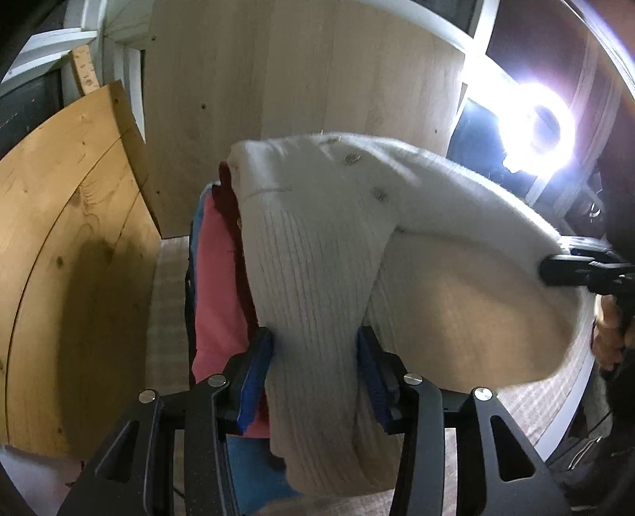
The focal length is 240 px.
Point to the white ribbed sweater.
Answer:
(317, 254)

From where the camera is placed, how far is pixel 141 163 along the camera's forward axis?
273 mm

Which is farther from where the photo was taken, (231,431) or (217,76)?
(217,76)

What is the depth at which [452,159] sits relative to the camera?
23.70 inches

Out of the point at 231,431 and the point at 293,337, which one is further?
the point at 293,337

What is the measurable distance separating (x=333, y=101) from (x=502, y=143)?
57.3 cm

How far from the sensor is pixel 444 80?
295 mm

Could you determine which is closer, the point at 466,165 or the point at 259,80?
the point at 259,80

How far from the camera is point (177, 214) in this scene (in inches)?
13.43

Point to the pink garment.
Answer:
(216, 285)

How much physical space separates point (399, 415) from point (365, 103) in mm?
386

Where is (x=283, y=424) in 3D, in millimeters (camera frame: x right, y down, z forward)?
(-14, 70, 92)

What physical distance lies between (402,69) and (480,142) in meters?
0.447

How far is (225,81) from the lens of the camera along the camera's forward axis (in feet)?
0.762

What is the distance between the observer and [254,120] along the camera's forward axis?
0.283 meters

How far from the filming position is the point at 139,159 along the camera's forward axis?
26.7 centimetres

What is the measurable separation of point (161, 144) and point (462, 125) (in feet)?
2.339

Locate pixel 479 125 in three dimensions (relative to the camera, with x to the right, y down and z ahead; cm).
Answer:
(47.2, -40.6, 49.1)

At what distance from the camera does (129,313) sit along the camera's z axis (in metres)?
0.242
